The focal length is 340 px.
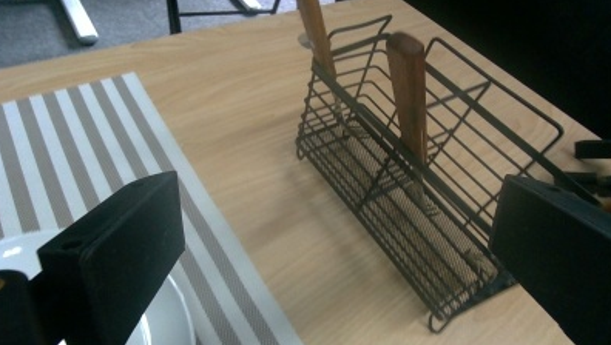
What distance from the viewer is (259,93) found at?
402 millimetres

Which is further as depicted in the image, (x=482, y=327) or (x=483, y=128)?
(x=483, y=128)

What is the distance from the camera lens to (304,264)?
11.08 inches

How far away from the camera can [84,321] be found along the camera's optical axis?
0.058 m

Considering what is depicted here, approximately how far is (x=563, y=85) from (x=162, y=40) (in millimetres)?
1276

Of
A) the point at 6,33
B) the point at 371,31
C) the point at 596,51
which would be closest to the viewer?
the point at 371,31

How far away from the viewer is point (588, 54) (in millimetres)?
1048

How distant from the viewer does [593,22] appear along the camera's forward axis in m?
1.016

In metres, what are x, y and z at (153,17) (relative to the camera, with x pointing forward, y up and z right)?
(1.481, 0.692, -0.677)

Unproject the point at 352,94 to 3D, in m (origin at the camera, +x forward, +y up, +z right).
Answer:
(0.434, 0.101, 0.061)

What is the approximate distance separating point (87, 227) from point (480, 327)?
11.99 inches

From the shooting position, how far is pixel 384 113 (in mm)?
385

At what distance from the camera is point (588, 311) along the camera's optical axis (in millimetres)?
64

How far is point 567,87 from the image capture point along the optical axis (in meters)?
1.121

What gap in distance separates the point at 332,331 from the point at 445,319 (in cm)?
9.4

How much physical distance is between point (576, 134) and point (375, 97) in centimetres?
28.8

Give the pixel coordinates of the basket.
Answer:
[411,168]

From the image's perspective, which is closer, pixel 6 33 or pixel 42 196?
pixel 42 196
